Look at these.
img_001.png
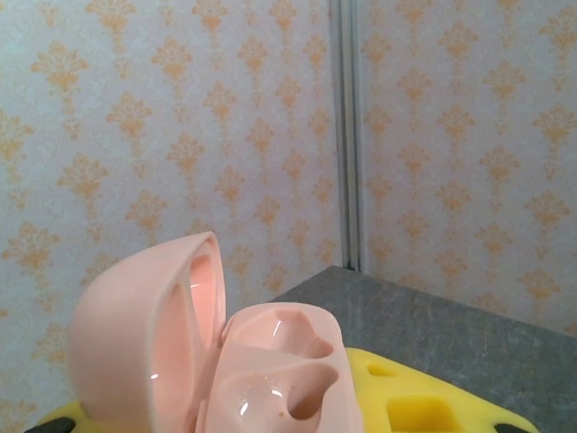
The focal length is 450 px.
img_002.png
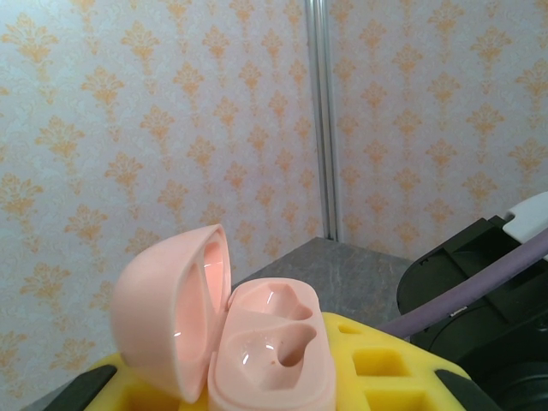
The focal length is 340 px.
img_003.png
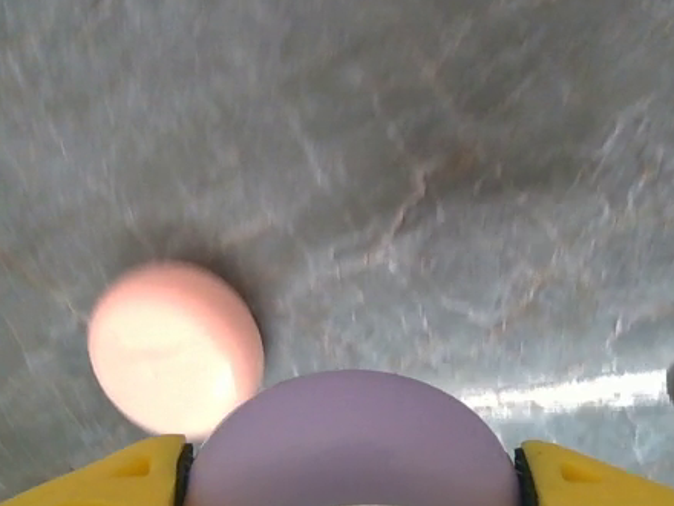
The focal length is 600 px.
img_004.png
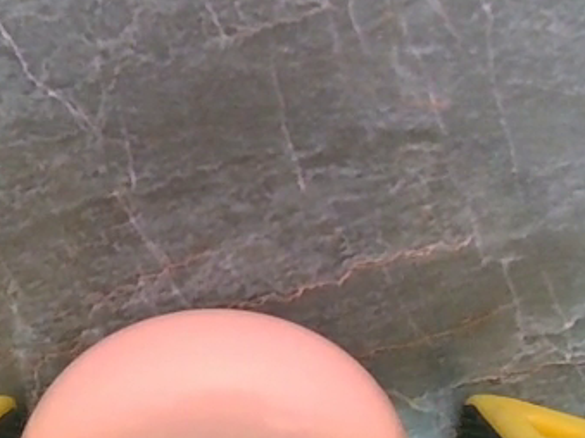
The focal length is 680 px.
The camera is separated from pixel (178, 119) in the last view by 3.1 inches.
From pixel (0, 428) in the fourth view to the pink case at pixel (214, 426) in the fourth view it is 1.2 inches.
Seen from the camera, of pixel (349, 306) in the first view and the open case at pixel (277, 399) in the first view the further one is pixel (349, 306) in the first view.
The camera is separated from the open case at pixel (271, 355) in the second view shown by 2.6 inches.
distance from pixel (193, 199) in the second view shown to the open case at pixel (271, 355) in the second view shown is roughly 22.3 inches
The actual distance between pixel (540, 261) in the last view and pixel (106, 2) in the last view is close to 2.4 inches.
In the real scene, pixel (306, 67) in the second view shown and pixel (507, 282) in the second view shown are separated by 28.9 inches, point to point.
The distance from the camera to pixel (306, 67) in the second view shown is 30.5 inches.
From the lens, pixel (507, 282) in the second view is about 5.1 inches away.
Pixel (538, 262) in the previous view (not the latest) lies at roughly 5.5 inches from the camera.
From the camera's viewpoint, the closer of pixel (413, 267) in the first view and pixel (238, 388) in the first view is pixel (238, 388) in the first view.
